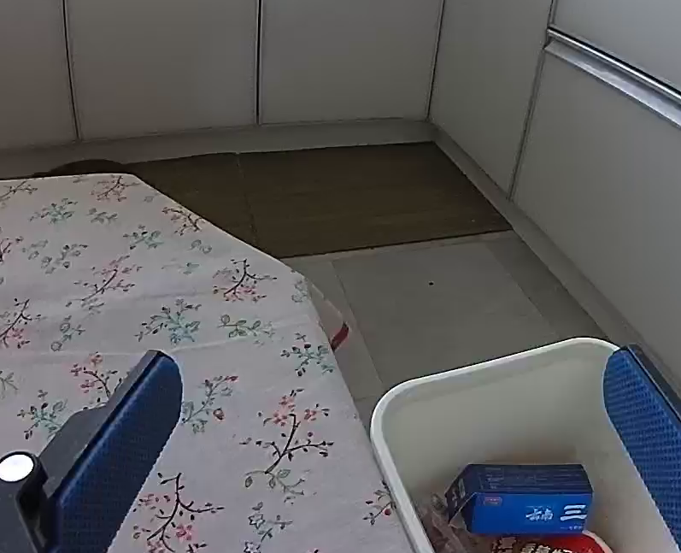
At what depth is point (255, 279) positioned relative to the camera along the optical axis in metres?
0.445

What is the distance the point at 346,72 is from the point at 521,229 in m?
0.496

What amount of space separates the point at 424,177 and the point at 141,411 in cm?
108.5

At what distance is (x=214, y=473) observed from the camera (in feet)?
0.985

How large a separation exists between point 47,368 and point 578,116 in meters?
0.724

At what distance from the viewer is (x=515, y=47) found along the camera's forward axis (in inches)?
31.74

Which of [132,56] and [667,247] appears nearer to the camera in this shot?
[667,247]

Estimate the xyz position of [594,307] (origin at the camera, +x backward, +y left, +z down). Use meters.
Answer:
(-0.779, -0.404, 0.058)

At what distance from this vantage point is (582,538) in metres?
0.376

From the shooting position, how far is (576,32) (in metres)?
0.649

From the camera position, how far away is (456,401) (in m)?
0.372

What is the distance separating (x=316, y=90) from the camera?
3.551 feet

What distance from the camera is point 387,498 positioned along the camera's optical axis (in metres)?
0.291

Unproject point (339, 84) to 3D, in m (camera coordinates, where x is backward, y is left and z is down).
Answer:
(-1.086, 0.006, -0.412)

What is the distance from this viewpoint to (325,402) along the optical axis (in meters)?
0.348

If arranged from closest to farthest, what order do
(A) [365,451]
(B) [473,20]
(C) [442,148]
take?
1. (A) [365,451]
2. (B) [473,20]
3. (C) [442,148]

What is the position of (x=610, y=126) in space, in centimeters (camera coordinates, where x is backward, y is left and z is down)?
(-62.5, -36.4, -19.6)

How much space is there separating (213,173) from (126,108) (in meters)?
0.236

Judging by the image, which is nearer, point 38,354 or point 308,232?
point 38,354

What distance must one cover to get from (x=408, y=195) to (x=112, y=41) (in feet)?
2.236

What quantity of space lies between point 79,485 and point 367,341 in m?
0.690

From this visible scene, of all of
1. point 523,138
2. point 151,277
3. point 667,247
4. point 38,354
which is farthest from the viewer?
point 523,138
